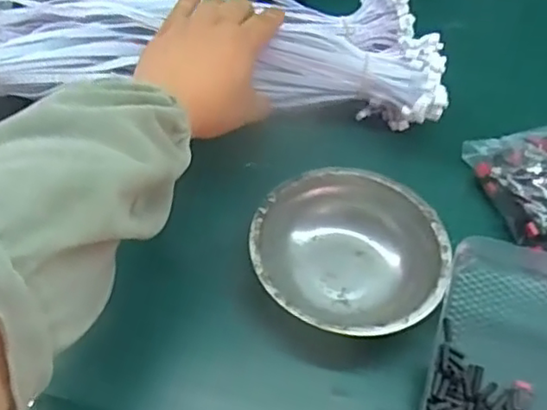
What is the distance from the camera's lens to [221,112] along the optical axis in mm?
445

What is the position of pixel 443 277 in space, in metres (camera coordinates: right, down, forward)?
(0.107, 0.046, 0.420)

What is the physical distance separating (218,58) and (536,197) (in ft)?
0.79

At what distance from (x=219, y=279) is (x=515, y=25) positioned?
0.39m

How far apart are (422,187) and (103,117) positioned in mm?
289

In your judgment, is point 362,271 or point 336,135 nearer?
point 362,271

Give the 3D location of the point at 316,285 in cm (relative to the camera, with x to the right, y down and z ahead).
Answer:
(2.9, 5.6, 45.1)

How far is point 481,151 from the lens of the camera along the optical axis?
0.51 m

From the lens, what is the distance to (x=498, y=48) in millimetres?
620

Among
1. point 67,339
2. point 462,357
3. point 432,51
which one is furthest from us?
point 432,51

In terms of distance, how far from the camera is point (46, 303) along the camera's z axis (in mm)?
265

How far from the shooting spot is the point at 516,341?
41.8 cm

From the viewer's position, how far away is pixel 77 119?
1.054 ft

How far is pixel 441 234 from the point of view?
440 millimetres

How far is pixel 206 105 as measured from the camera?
0.44m

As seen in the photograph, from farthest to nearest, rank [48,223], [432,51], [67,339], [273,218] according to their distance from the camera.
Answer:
[432,51], [273,218], [67,339], [48,223]

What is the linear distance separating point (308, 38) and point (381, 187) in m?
0.14

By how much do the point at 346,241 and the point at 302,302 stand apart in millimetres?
63

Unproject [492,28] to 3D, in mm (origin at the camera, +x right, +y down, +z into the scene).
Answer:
(205, -167, 633)

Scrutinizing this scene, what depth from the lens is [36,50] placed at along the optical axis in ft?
1.62

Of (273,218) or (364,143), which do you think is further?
(364,143)

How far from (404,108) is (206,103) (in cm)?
15.5

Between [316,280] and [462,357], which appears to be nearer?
[462,357]
